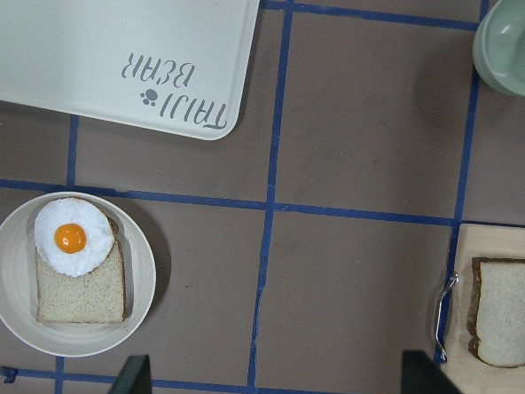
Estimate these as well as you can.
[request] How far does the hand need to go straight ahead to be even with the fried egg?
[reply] 12.6 inches
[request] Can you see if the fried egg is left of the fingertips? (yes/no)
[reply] yes
